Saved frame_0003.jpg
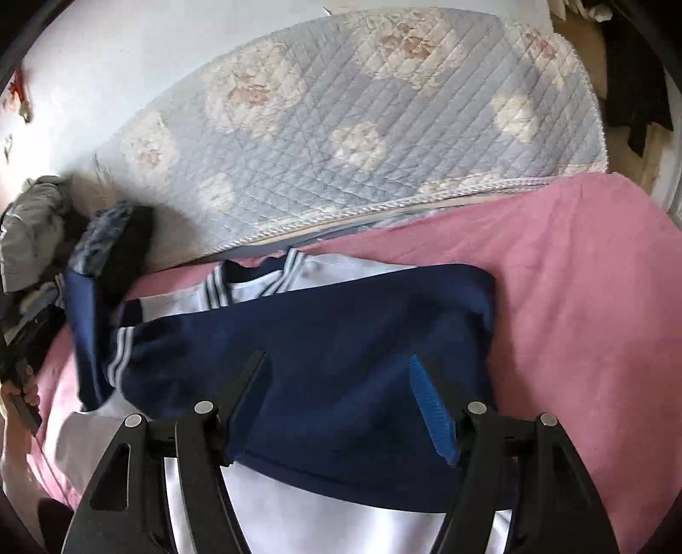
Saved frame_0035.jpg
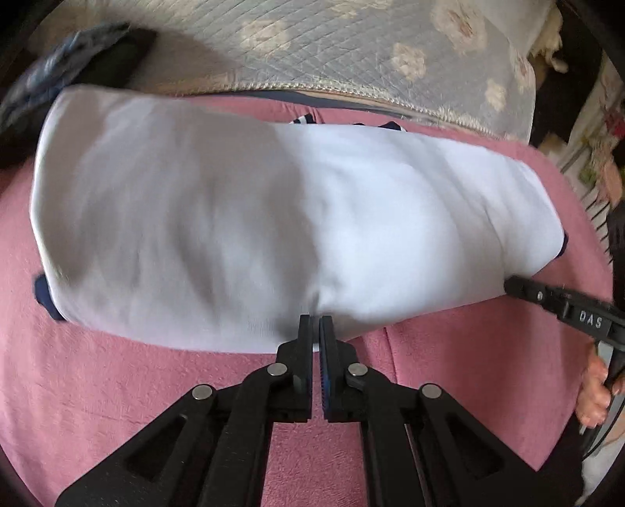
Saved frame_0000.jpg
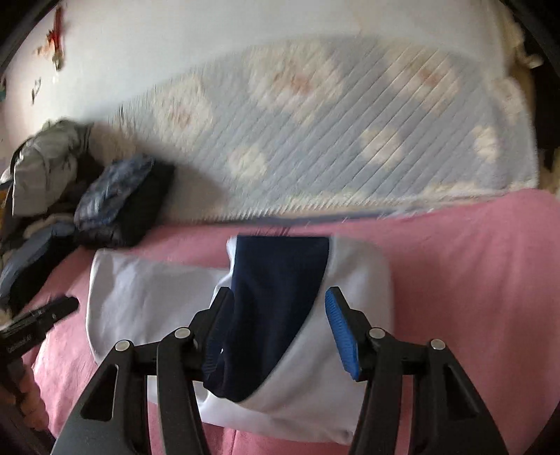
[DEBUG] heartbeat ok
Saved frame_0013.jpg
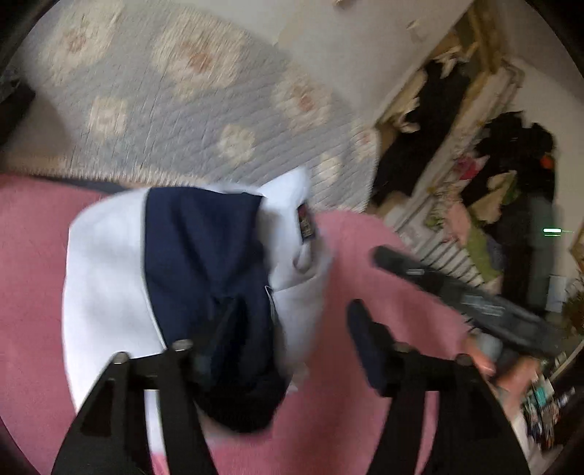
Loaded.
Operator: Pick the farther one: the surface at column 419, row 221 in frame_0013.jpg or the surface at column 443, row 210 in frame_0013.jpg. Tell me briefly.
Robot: The surface at column 419, row 221 in frame_0013.jpg.
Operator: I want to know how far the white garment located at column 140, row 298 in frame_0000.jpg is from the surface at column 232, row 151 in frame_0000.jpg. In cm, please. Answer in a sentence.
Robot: They're about 35.0 centimeters apart.
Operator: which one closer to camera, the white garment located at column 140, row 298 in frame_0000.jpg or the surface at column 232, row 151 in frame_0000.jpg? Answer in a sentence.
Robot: The white garment located at column 140, row 298 in frame_0000.jpg is the nearer one.
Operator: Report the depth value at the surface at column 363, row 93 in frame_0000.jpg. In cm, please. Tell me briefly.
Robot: 33.9 centimeters.
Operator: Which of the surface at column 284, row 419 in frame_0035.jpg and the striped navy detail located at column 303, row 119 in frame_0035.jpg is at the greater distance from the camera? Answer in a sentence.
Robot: The striped navy detail located at column 303, row 119 in frame_0035.jpg lies farther out.
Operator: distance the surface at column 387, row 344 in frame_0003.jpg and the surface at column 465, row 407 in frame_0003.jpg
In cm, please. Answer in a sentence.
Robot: My estimate is 15.4 centimeters.
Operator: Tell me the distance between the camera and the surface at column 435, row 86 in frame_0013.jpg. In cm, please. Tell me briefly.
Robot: Roughly 70.3 centimeters from the viewpoint.
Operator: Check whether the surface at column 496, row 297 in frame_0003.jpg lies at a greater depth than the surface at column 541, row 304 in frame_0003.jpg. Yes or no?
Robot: yes
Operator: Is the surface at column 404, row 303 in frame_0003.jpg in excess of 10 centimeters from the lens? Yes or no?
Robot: yes
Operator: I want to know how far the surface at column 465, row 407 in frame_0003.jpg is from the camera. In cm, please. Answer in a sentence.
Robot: It's 7.5 centimeters away.
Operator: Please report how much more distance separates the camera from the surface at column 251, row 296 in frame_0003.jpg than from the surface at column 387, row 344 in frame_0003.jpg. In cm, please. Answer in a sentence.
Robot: It's 13.1 centimeters deeper.
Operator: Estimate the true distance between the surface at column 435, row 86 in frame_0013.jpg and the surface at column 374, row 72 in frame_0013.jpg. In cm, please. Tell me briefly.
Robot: Straight line: 44.4 centimeters.
